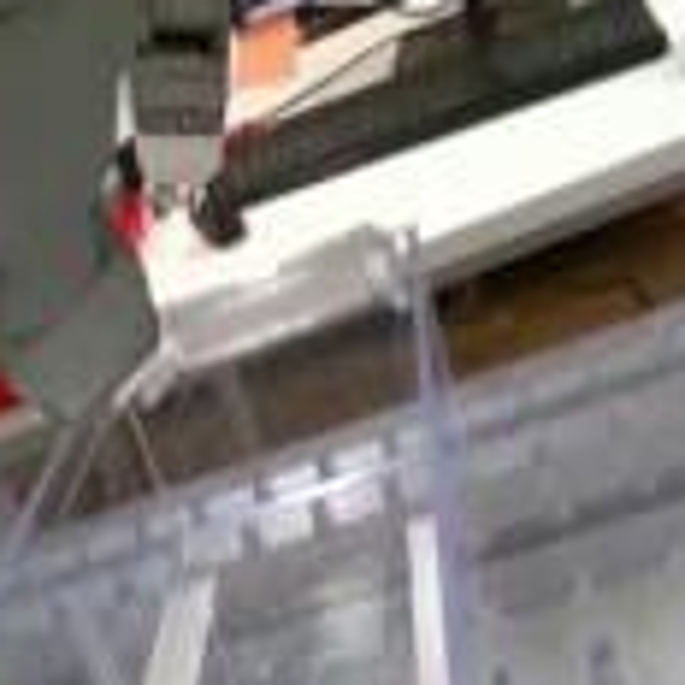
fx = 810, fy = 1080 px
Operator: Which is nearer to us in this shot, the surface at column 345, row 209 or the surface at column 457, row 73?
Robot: surface at column 345, row 209
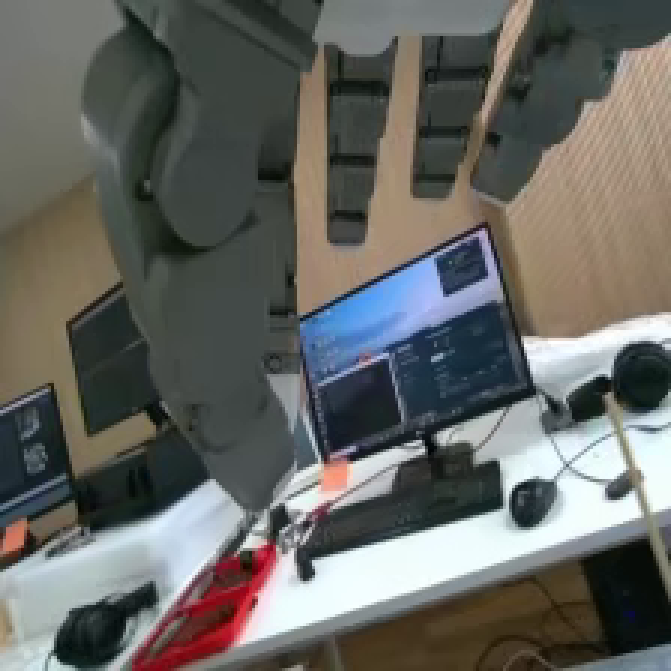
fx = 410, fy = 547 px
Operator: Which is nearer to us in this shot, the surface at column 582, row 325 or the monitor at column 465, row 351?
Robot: monitor at column 465, row 351
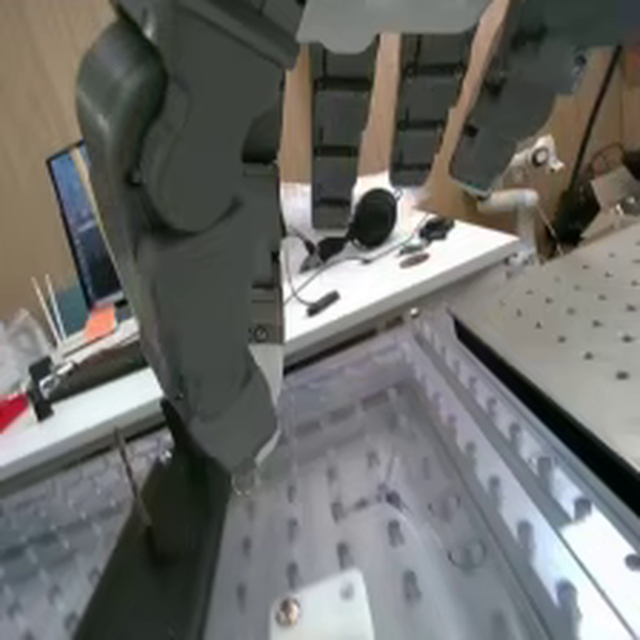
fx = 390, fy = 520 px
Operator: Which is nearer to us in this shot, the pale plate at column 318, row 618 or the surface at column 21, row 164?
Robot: pale plate at column 318, row 618
